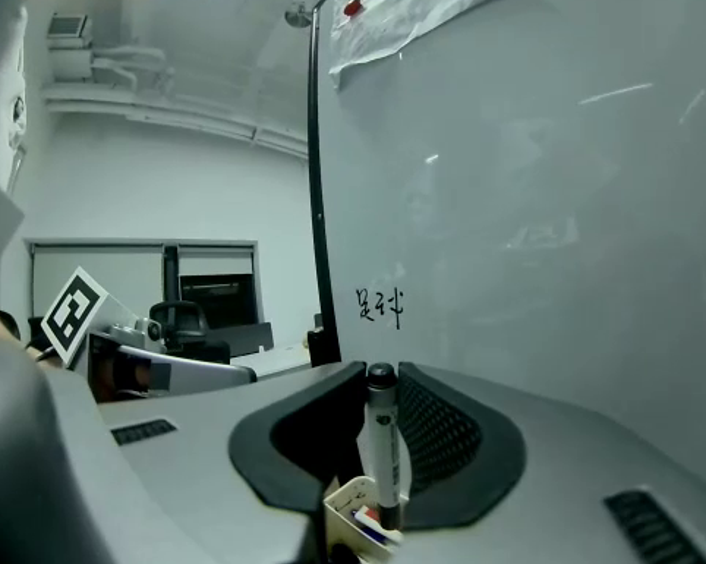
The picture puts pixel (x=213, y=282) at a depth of 2.06 meters.
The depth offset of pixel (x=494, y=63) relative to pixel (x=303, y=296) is -2.36 meters.
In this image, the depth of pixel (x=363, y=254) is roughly 0.18 meters.
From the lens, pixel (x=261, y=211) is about 2.25 meters away.
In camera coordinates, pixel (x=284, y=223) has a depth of 2.40 meters.
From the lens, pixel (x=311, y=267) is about 2.54 meters away.
